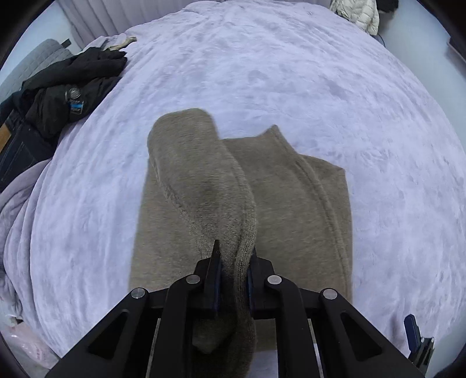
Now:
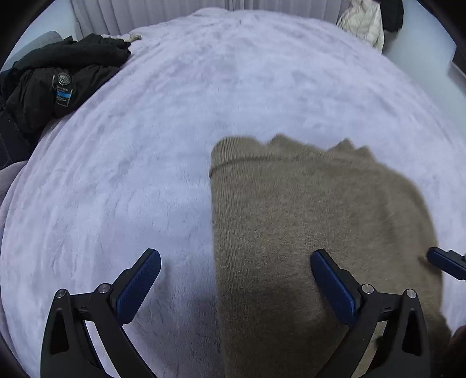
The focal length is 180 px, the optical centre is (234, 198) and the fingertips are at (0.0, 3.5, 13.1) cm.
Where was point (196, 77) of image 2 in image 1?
[175, 88]
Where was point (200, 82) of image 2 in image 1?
[177, 93]
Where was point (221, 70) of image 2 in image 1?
[193, 80]
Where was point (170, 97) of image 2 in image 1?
[156, 107]
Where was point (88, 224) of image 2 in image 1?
[109, 195]
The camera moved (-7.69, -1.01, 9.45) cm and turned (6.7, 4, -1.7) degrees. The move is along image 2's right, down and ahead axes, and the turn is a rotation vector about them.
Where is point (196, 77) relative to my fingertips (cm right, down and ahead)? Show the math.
In image 1: (175, 88)
Lens distortion: too large to triangulate
Estimated depth ~ 22.1 cm
Right of the camera ~ -5.6 cm
Down from the camera ~ -18.2 cm
Offset = (right, down, depth) - fingertips = (-5.6, -18.2, 22.1) - (0.0, 3.5, 13.1) = (-5.6, -21.7, 9.0) cm
Between the fingers? no
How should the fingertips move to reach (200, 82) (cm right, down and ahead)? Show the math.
In image 1: (177, 93)
Lens distortion: too large to triangulate
Estimated depth ~ 21.5 cm
Right of the camera ~ -4.9 cm
Down from the camera ~ -16.6 cm
Offset = (right, down, depth) - fingertips = (-4.9, -16.6, 21.5) - (0.0, 3.5, 13.1) = (-4.9, -20.1, 8.4) cm
Between the fingers? no
